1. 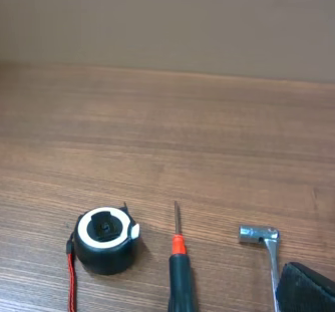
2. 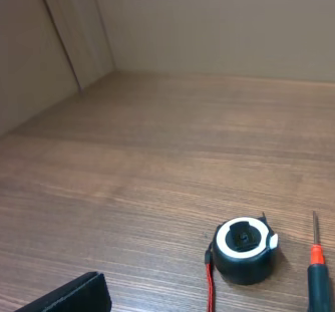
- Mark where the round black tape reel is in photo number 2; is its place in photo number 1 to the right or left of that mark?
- Left
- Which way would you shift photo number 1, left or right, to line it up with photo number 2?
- Right
